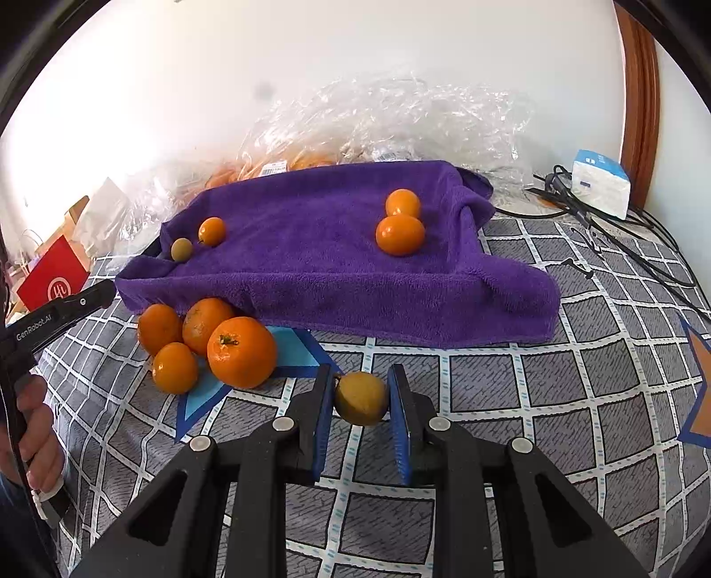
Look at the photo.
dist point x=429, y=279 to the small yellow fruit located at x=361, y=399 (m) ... 0.07
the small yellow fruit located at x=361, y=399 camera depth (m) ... 0.10
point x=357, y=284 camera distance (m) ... 0.14
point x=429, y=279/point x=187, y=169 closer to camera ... point x=429, y=279
